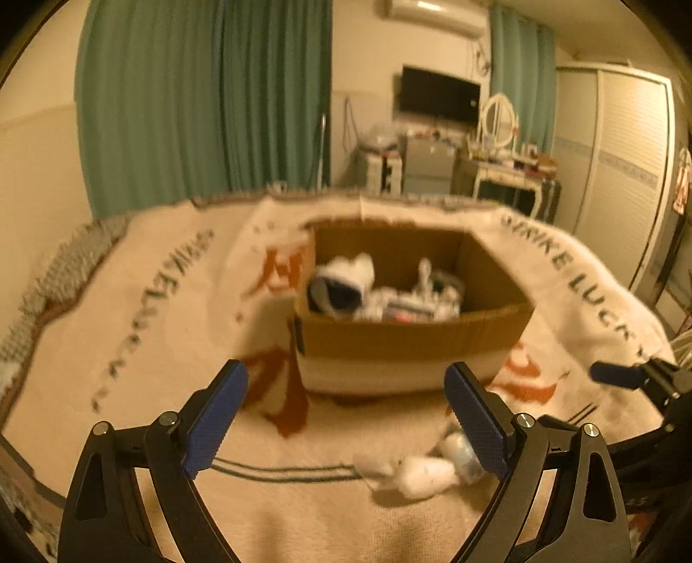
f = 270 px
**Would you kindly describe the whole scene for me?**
An indoor room is seen from behind a dark gripper, with an open box of assorted items resting on a patterned blanket. A small white bundle lies on the blanket in front of the box. In the background there are curtains, a wall-mounted screen, an air conditioner, a dressing table with a mirror and a wardrobe.

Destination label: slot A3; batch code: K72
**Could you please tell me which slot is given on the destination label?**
Slot A3.

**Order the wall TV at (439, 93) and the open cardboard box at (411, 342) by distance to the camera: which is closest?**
The open cardboard box

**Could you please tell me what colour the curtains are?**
The curtains are teal green.

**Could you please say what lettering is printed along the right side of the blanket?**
The lettering reads "STRIKE LUCKY".

